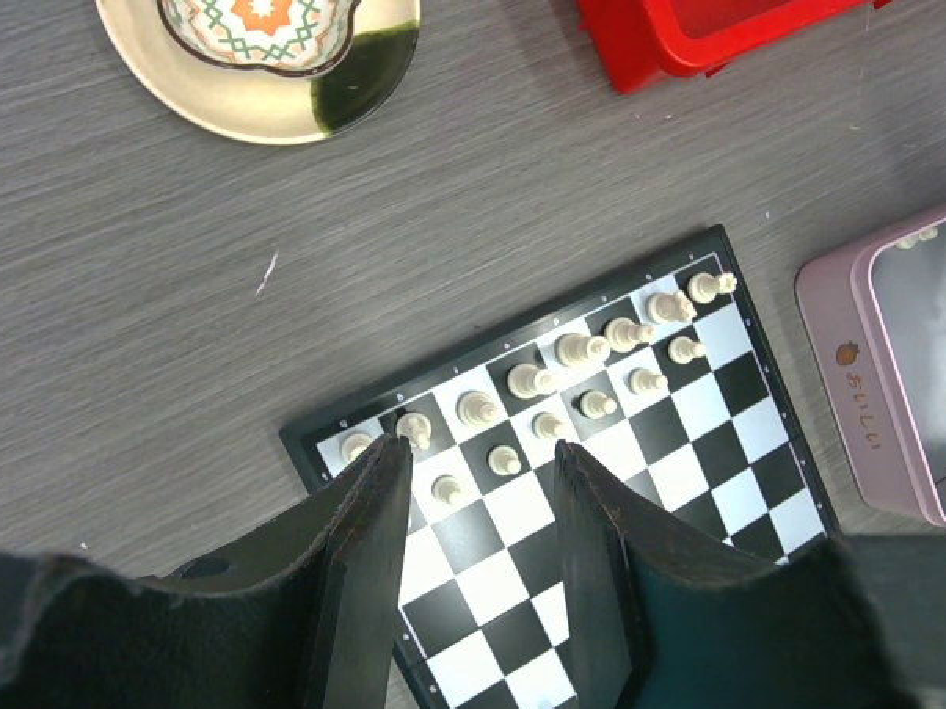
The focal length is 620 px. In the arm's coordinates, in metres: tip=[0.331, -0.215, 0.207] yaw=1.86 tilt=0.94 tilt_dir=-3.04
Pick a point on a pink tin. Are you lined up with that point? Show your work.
Pink tin: at (895, 305)
Spot straight below the gripper: (398, 429)
Gap right in the image ≈ 0.343 m
Gap up in the image ≈ 0.083 m
Image right, in the arm's axes = (cos(yaw), sin(yaw)) = (cos(1.86), sin(1.86)) = (-0.285, 0.958)
Image up, in the arm's axes = (-sin(yaw), cos(yaw)) = (-0.958, -0.285)
Move = gap right * image right + gap up * image up = 0.343 * (-0.285, 0.958) + 0.083 * (-0.958, -0.285) = (-0.177, 0.305) m
New position = tip + move = (0.331, -0.215) + (-0.177, 0.305) = (0.154, 0.090) m
Length of the move = sqrt((-0.177)^2 + 0.305^2) = 0.353 m
Lined up (within 0.02 m)? 0.353 >= 0.02, so no
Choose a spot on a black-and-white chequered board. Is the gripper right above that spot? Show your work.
Black-and-white chequered board: at (709, 447)
Spot straight below the gripper: (398, 429)
Gap right in the image ≈ 0.185 m
Gap up in the image ≈ -0.012 m
Image right, in the arm's axes = (cos(yaw), sin(yaw)) = (cos(1.86), sin(1.86)) = (-0.285, 0.958)
Image up, in the arm's axes = (-sin(yaw), cos(yaw)) = (-0.958, -0.285)
Move = gap right * image right + gap up * image up = 0.185 * (-0.285, 0.958) + (-0.012) * (-0.958, -0.285) = (-0.041, 0.181) m
New position = tip + move = (0.331, -0.215) + (-0.041, 0.181) = (0.290, -0.034) m
Length of the move = sqrt((-0.041)^2 + 0.181^2) = 0.186 m
Lined up (within 0.02 m)? 0.186 >= 0.02, so no
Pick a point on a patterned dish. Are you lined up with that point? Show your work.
Patterned dish: at (284, 38)
Spot straight below the gripper: (398, 429)
Gap right in the image ≈ -0.059 m
Gap up in the image ≈ 0.196 m
Image right, in the arm's axes = (cos(yaw), sin(yaw)) = (cos(1.86), sin(1.86)) = (-0.285, 0.958)
Image up, in the arm's axes = (-sin(yaw), cos(yaw)) = (-0.958, -0.285)
Move = gap right * image right + gap up * image up = -0.059 * (-0.285, 0.958) + 0.196 * (-0.958, -0.285) = (-0.171, -0.112) m
New position = tip + move = (0.331, -0.215) + (-0.171, -0.112) = (0.160, -0.327) m
Length of the move = sqrt((-0.171)^2 + (-0.112)^2) = 0.204 m
Lined up (within 0.02 m)? 0.204 >= 0.02, so no
